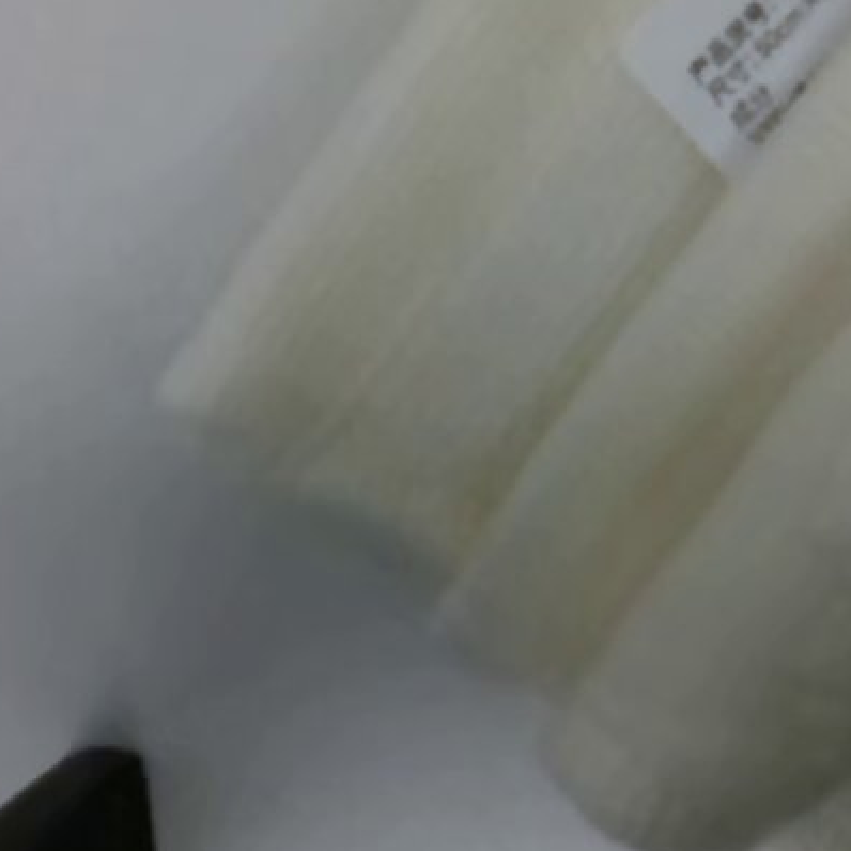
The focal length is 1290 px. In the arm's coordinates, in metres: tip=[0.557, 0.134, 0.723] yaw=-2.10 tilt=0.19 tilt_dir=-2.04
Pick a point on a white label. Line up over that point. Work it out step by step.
White label: at (740, 33)
Where the gripper would land: (558, 778)
Offset right in the image: about 0.017 m
Offset up in the image: about 0.068 m
Image right, in the arm's axes = (cos(yaw), sin(yaw)) = (cos(-2.10), sin(-2.10)) = (-0.505, -0.863)
Image up, in the arm's axes = (-sin(yaw), cos(yaw)) = (0.863, -0.505)
Move = offset right * image right + offset up * image up = 0.017 * (-0.505, -0.863) + 0.068 * (0.863, -0.505) = (0.050, -0.049) m
New position = tip + move = (0.557, 0.134) + (0.050, -0.049) = (0.607, 0.085) m
Distance to move = sqrt(0.050^2 + (-0.049)^2) = 0.070 m
Lined up before moving (within 0.02 m)? 0.070 >= 0.02, so no
